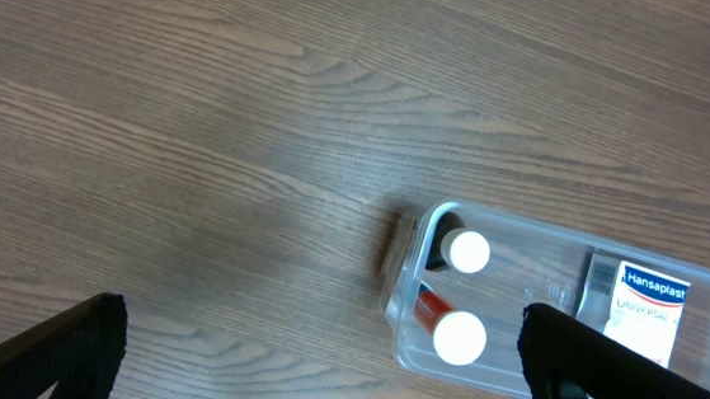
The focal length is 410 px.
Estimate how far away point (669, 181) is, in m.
0.44
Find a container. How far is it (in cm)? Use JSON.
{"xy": [544, 254], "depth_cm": 41.9}
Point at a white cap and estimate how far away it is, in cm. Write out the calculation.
Pixel: (460, 333)
Edges: (459, 311), (459, 365)
Size in pixels = 365 - 311 = 54 px
Real size ~ 3.5 cm
Depth = focal length * real size / size in pixels = 410 * 3.5 / 54 = 26.6 cm
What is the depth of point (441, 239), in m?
0.31
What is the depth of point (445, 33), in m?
0.41
